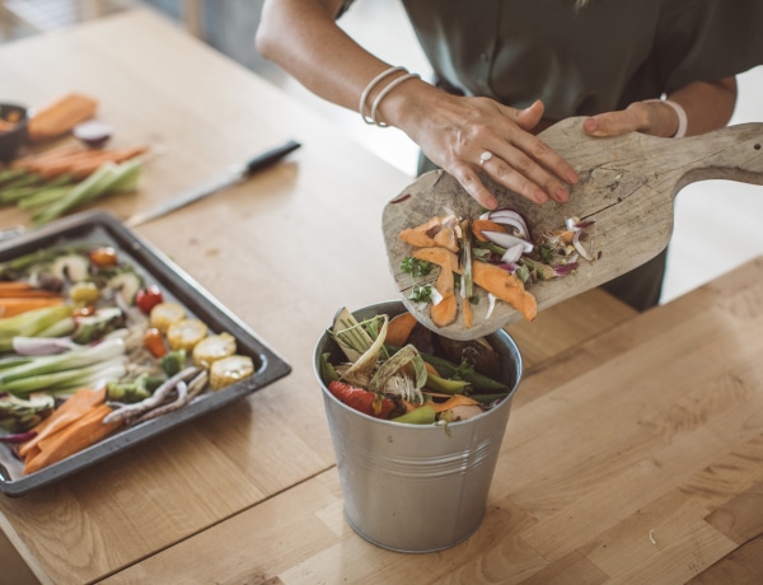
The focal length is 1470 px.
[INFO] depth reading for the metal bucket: 1.25 m
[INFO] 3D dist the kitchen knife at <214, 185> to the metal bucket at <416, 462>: 0.73 m
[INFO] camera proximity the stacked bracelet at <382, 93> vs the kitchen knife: The stacked bracelet
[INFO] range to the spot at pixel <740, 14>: 1.55 m
